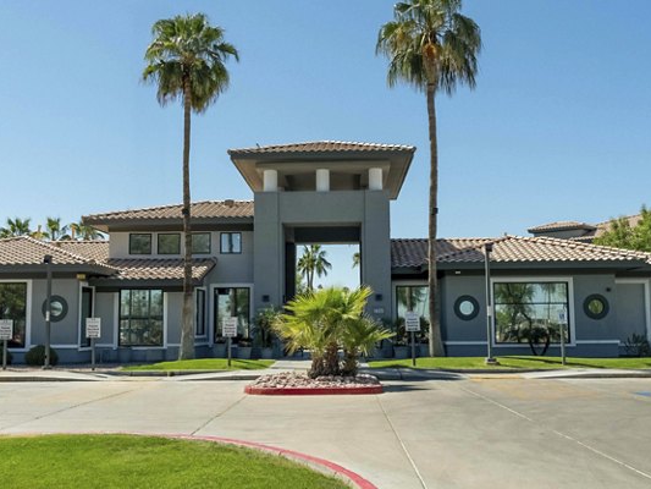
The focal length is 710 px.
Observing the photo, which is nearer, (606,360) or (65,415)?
(65,415)

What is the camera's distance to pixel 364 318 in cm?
1987

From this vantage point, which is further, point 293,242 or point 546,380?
point 293,242

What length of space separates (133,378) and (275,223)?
9.67 metres

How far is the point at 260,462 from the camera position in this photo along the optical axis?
27.0 ft

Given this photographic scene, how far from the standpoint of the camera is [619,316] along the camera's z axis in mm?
30308

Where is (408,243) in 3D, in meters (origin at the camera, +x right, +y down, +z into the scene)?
(3.91, -0.03, 33.51)

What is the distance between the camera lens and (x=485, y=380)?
68.4 feet

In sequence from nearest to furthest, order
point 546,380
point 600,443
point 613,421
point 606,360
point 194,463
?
point 194,463 < point 600,443 < point 613,421 < point 546,380 < point 606,360

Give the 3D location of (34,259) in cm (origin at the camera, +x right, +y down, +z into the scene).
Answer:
(-1123, 59, 2735)

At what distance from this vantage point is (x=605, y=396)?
53.8ft

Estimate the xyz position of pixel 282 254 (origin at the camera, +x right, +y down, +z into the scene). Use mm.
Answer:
(-1837, 446, 30515)

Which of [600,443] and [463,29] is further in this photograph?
[463,29]

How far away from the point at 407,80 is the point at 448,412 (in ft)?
56.7

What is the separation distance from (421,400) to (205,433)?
6.10 meters

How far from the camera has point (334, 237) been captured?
3410cm

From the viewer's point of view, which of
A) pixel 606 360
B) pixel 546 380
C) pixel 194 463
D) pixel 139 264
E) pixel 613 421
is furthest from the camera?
pixel 139 264

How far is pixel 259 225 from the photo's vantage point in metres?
30.1

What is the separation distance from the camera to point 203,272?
96.6 feet

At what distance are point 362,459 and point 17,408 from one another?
889 centimetres

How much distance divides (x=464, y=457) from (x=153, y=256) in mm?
25240

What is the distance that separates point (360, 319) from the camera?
1918cm

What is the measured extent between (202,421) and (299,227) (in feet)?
66.8
